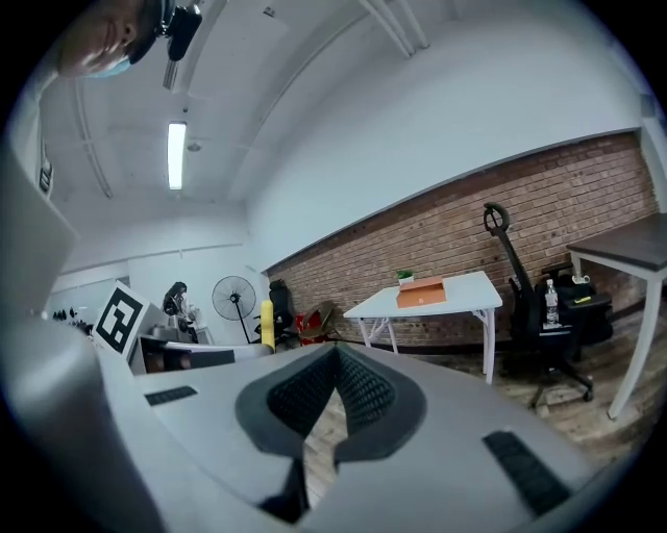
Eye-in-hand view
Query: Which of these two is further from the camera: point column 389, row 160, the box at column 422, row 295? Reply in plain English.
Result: Between point column 389, row 160 and the box at column 422, row 295, the greater distance from the camera belongs to point column 389, row 160.
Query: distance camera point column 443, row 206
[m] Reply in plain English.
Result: The camera sees point column 443, row 206 at a depth of 1.087 m.
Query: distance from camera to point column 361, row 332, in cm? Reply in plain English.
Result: The depth of point column 361, row 332 is 184.3 cm.
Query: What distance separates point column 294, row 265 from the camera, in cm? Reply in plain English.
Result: Point column 294, row 265 appears at a camera distance of 257.8 cm.
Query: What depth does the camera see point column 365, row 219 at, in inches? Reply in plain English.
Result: The camera is separated from point column 365, row 219 by 62.6 in.
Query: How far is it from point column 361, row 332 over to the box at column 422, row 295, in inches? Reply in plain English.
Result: Measured in 3D, the distance from point column 361, row 332 to the box at column 422, row 295 is 52.6 in.
